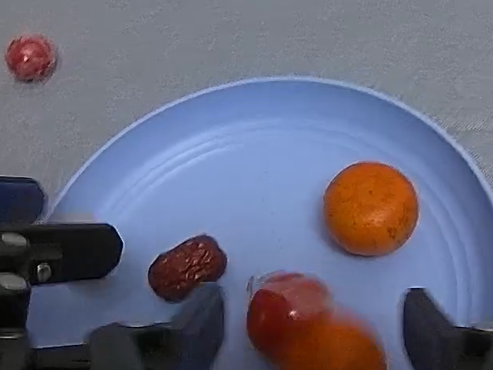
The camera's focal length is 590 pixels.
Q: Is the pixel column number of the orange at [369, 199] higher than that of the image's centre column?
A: yes
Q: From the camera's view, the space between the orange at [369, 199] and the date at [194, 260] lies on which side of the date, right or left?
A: right
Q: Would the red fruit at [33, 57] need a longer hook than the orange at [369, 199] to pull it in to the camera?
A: yes
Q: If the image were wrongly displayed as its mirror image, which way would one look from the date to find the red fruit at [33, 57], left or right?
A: right
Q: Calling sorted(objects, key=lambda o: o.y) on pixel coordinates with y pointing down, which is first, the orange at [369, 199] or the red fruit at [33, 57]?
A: the red fruit
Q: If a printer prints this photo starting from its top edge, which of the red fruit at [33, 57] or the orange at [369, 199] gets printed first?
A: the red fruit
